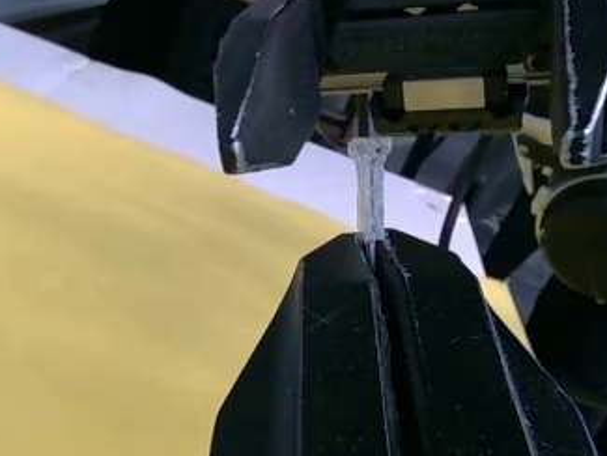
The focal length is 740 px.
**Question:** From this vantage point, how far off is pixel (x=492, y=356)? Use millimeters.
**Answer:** 69 millimeters

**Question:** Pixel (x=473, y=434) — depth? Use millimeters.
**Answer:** 62 millimeters

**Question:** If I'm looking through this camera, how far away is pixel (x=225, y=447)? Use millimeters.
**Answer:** 64 millimeters

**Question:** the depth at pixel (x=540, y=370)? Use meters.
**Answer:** 0.071 meters

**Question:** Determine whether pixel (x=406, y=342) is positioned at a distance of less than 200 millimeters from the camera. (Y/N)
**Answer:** Y

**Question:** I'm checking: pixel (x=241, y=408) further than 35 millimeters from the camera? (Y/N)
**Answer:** Y

